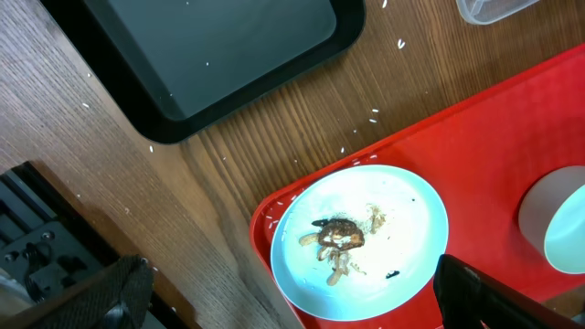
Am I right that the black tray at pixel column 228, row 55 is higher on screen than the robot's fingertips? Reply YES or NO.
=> YES
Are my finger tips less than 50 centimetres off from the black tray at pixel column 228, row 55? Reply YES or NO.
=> YES
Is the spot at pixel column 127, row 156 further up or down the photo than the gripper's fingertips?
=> up
